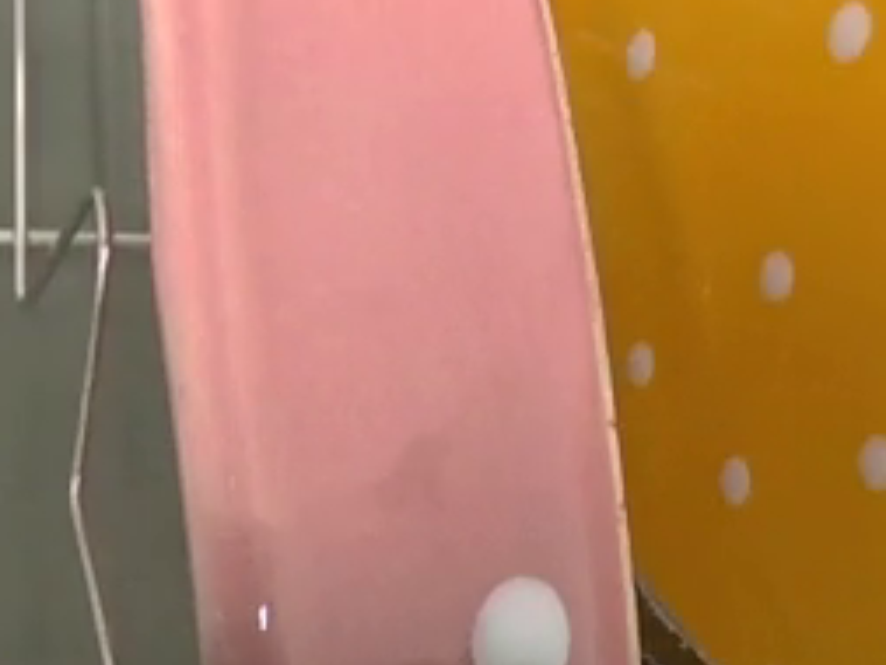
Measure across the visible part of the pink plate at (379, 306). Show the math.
Actual size ≈ 2.6 cm
Opposite edges: (173, 397), (601, 346)
Size in pixels = sqrt((601 - 173)^2 + (397 - 346)^2) = 431 px
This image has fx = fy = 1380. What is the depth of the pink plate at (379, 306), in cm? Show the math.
Distance = focal length * actual size / size in pixels = 1380 * 2.6 / 431 = 8.3 cm
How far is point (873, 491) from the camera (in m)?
0.158
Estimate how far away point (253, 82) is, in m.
0.079
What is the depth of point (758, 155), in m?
0.179
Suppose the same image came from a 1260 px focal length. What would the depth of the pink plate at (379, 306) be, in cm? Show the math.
Distance = focal length * actual size / size in pixels = 1260 * 2.6 / 431 = 7.6 cm
